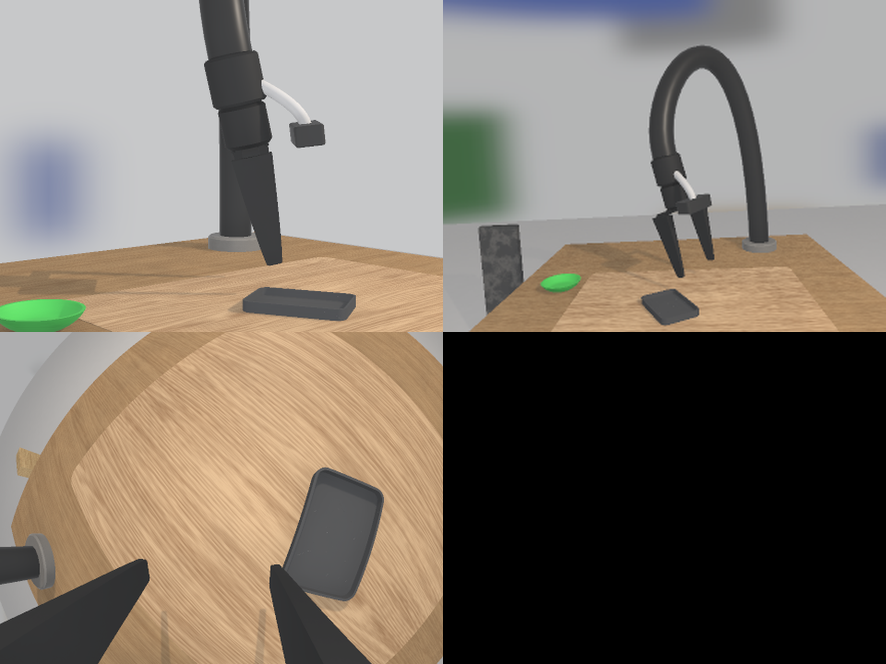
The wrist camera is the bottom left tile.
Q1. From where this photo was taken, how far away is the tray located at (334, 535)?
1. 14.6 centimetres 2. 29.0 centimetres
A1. 1

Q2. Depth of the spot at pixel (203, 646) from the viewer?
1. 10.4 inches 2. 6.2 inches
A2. 2

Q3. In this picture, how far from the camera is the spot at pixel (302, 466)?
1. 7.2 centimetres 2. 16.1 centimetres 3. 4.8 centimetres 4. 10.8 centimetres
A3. 2

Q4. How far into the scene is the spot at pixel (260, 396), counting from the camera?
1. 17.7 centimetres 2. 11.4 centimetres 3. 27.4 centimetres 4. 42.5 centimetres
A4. 1

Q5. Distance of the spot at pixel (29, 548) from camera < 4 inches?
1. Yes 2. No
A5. 2

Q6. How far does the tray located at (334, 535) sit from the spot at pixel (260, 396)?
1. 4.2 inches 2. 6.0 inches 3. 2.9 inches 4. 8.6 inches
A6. 2

